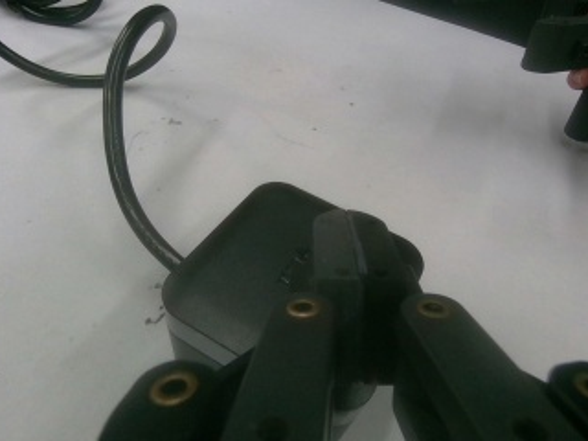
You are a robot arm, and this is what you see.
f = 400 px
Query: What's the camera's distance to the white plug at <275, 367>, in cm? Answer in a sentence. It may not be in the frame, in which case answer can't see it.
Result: can't see it
Query: Find the black box-shaped power adapter and give the pixel. It may not be in the frame, in which case answer can't see it.
Result: <239, 271>
